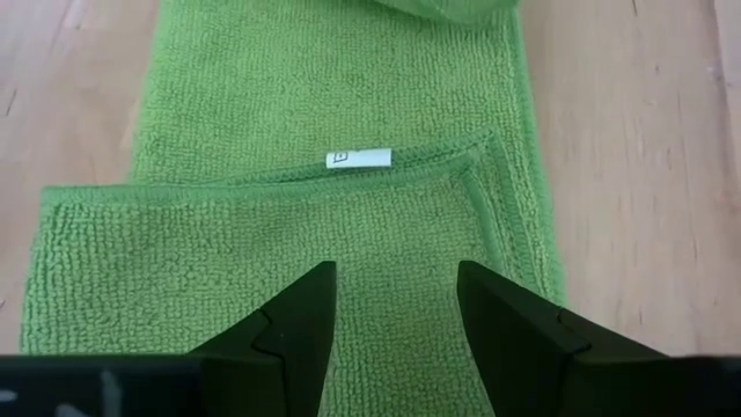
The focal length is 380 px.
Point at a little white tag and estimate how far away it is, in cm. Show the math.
Location: (357, 159)
Endpoints: (325, 160), (391, 157)
Size in pixels = √((391 − 325)² + (160 − 157)²) = 66 px
Actual size ≈ 2.2 cm
Distance from the camera = focal length × actual size / size in pixels = 380 × 2.2 / 66 = 12.7 cm
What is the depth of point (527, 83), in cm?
14.6
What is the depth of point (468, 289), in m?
0.098
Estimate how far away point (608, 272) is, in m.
0.124
